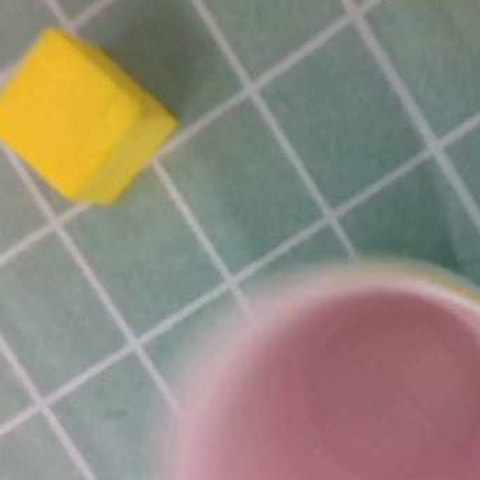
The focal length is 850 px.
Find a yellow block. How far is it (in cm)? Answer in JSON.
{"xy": [69, 112], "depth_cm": 25.4}
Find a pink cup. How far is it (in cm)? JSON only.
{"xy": [355, 414], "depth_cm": 28.2}
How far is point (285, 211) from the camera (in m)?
0.287
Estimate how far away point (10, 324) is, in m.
0.299
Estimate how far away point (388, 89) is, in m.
0.279
